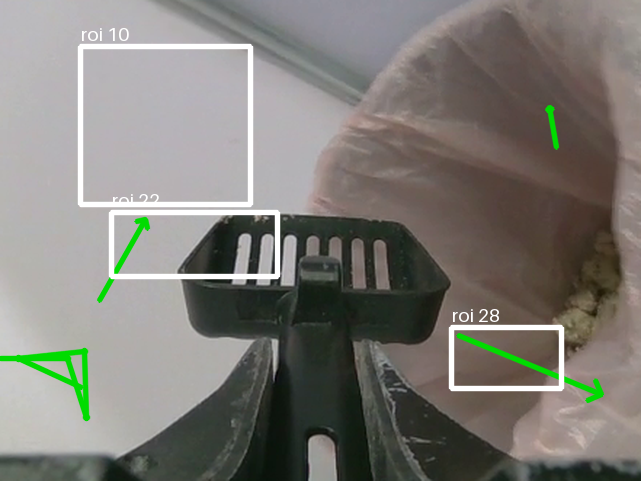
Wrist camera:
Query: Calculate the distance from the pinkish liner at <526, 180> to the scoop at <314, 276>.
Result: 25.8 cm
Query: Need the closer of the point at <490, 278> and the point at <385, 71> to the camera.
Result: The point at <385, 71>
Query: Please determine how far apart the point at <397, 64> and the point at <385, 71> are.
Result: 1.0 cm
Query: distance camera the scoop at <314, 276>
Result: 16.3 cm
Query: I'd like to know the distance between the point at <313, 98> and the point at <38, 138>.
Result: 37.5 cm
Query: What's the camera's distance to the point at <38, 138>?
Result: 57.9 cm
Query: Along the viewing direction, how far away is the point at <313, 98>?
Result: 81.5 cm
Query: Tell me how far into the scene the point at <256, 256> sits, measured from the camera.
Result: 24.5 cm
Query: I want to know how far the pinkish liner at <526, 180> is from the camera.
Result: 37.6 cm
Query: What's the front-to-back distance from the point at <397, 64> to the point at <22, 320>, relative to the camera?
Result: 17.8 cm
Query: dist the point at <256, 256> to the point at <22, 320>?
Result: 37.2 cm
